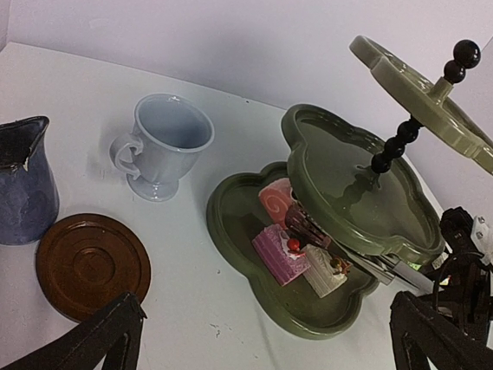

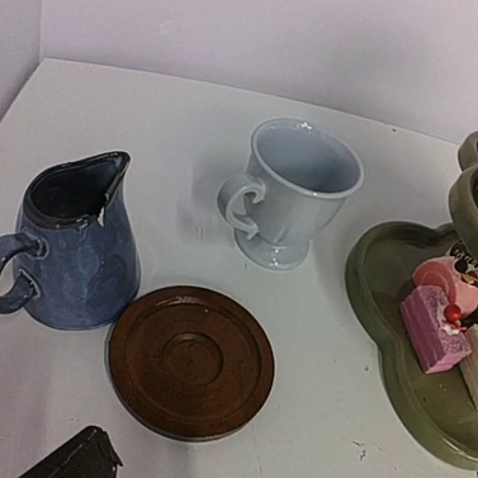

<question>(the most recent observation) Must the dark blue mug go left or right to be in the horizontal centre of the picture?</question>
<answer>right</answer>
